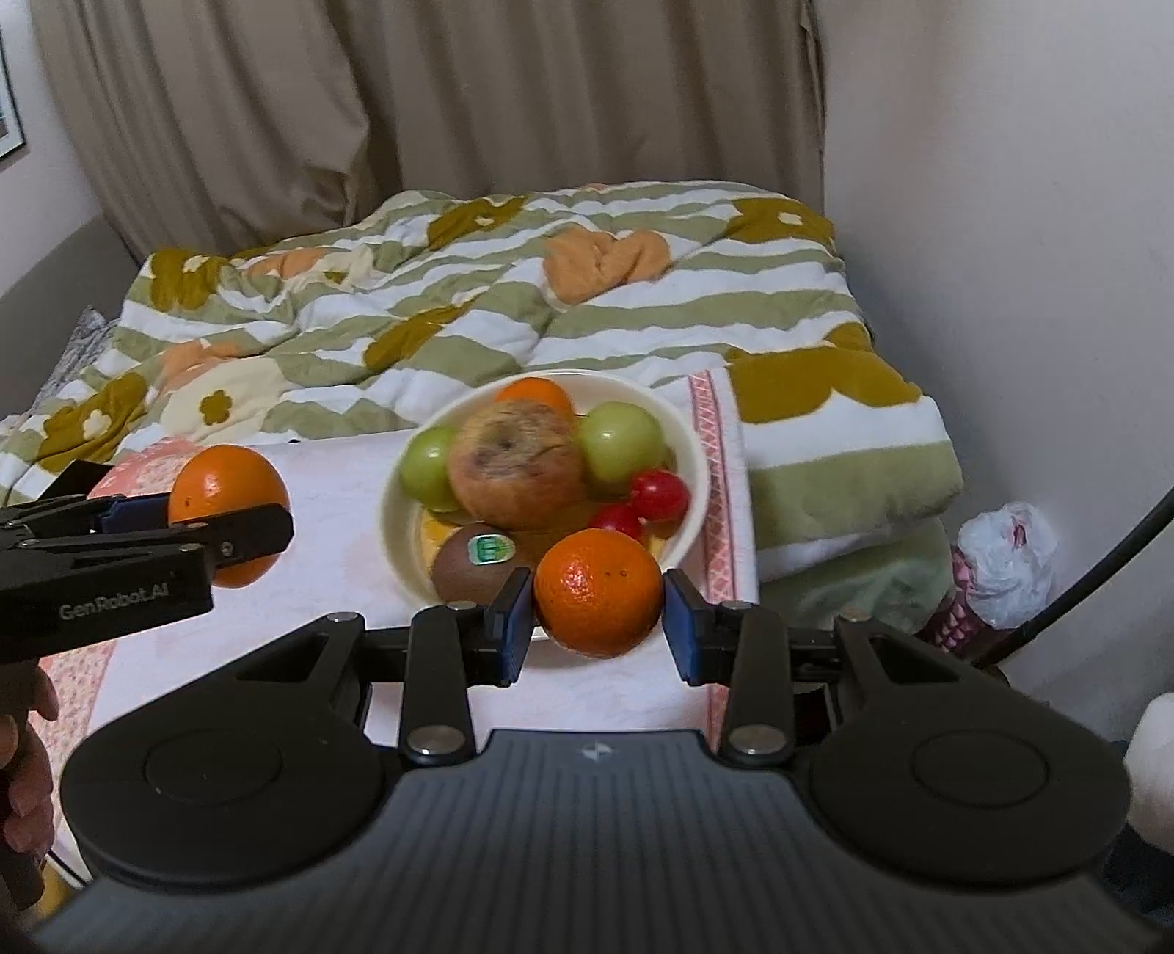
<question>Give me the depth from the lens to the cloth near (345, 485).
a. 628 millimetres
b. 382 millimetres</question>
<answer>b</answer>
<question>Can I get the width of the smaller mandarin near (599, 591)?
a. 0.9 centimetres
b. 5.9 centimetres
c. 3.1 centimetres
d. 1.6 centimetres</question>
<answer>c</answer>
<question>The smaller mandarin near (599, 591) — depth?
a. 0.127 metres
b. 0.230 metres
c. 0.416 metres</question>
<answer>a</answer>
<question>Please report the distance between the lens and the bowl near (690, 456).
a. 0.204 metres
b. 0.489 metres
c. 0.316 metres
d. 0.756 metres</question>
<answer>c</answer>
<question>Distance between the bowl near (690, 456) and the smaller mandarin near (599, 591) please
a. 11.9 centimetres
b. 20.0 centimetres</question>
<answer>b</answer>
